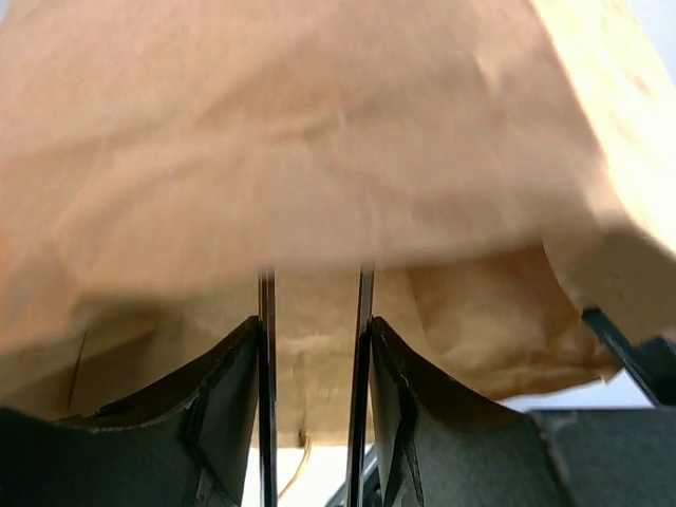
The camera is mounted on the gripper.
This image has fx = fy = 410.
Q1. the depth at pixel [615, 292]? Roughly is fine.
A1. Roughly 186 mm from the viewpoint.

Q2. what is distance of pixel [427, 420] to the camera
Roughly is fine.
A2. Maybe 67 mm.

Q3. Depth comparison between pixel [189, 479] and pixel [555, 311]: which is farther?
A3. The farther one is pixel [555, 311].

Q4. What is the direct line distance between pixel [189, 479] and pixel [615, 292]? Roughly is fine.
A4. That's roughly 192 mm.

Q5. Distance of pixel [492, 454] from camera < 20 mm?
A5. No

